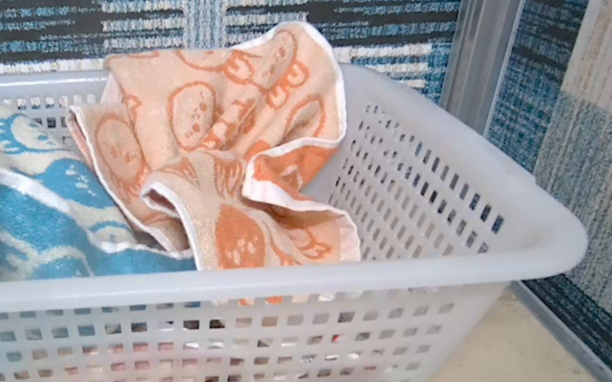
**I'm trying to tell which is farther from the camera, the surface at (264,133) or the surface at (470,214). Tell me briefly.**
I think the surface at (264,133).

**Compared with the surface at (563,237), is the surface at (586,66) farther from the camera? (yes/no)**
yes

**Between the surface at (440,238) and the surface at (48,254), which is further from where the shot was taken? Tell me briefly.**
The surface at (440,238) is further.

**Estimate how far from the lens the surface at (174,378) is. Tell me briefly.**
23.4 cm or so.

